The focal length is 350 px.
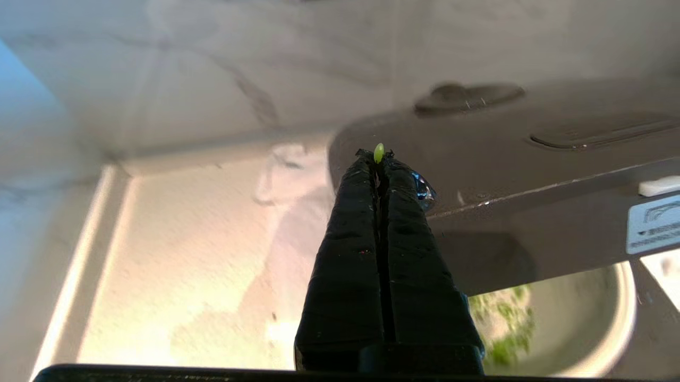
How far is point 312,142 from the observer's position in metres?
0.579

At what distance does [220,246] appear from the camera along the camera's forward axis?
0.505 m

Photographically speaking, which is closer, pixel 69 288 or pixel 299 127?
pixel 69 288

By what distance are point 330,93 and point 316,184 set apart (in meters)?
0.143

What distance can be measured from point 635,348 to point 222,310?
0.434 metres

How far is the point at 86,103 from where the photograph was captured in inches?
18.55

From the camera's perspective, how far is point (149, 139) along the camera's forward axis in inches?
21.23

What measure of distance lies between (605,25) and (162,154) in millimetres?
732

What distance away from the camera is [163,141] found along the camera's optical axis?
548 millimetres

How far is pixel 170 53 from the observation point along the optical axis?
435mm

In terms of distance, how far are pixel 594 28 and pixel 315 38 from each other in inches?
17.28

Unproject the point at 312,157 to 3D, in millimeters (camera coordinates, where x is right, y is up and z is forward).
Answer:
(-46, 64, 560)

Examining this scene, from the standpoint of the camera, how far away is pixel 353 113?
568 millimetres

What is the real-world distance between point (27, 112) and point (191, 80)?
0.205m

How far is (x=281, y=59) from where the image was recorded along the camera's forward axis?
467 millimetres

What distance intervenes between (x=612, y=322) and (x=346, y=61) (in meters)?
0.419

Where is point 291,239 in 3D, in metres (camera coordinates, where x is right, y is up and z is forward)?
(-0.072, -0.062, 0.505)

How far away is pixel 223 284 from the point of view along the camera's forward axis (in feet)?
1.560

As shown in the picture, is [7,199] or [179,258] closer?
[7,199]

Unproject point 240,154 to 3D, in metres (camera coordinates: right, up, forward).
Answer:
(-0.169, 0.071, 0.580)

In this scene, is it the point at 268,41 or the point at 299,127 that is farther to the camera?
the point at 299,127
